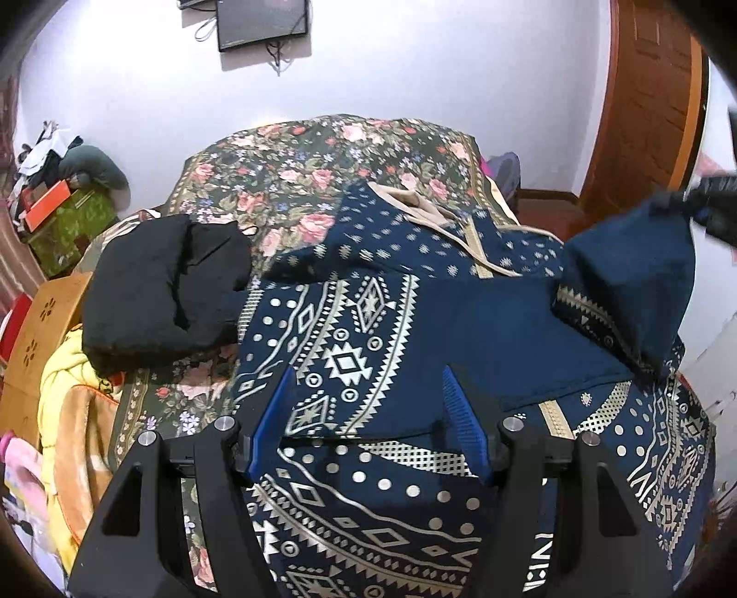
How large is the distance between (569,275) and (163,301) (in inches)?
15.45

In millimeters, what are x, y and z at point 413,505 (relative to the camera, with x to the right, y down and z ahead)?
(27, 127, 137)

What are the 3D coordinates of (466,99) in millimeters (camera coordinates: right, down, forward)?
(512, -1043, 1154)

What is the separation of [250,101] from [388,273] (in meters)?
1.267

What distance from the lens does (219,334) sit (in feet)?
0.793

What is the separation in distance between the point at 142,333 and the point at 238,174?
1.309 feet

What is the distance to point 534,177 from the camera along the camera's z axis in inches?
62.13

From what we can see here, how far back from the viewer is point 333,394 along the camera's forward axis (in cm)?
20.3

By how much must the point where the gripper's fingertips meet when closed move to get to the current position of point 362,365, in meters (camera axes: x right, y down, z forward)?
(-0.005, 0.018, 0.087)

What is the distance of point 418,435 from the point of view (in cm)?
17.2

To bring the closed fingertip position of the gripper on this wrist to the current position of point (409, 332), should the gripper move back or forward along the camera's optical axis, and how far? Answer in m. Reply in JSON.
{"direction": "forward", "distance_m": 0.096}

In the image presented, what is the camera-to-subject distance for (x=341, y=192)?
52.1 cm

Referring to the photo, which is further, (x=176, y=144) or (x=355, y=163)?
(x=176, y=144)

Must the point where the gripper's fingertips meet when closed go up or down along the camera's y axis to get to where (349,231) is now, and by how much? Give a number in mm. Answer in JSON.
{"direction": "up", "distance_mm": 99}

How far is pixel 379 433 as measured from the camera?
0.574ft

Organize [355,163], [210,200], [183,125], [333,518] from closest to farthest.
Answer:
[333,518] → [210,200] → [355,163] → [183,125]

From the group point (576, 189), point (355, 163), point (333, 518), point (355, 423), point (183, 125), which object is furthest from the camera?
point (576, 189)

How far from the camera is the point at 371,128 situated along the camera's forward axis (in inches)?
21.85

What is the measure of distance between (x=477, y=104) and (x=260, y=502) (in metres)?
1.699

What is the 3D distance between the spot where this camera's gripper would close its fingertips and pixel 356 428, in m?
0.074

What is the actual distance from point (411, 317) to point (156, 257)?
0.350 meters

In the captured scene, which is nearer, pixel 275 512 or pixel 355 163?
pixel 275 512

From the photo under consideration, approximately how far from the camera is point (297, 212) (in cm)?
35.4

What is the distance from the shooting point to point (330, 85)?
40.17 inches

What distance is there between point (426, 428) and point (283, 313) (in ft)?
0.521

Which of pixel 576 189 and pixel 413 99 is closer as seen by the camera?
pixel 413 99

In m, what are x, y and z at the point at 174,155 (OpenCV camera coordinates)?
(-0.975, -0.715, 1.039)
